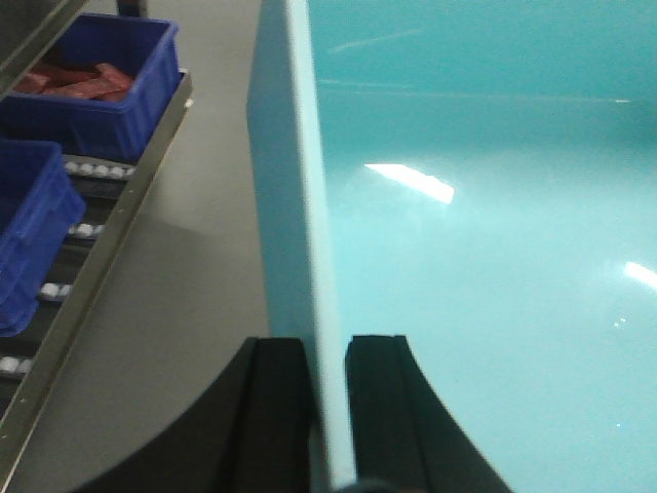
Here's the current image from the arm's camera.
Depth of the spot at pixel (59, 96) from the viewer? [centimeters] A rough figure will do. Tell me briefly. Depth: 123 cm.
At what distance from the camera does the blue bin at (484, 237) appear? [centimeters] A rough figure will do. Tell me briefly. Roughly 23 cm.
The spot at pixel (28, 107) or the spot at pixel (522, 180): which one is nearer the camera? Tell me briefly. That's the spot at pixel (522, 180).
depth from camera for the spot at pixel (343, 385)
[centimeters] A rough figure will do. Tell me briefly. It's 9 cm away.
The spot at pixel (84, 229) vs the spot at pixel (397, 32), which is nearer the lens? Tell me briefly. The spot at pixel (397, 32) is in front.
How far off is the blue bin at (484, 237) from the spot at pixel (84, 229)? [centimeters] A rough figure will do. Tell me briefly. My estimate is 110 cm.
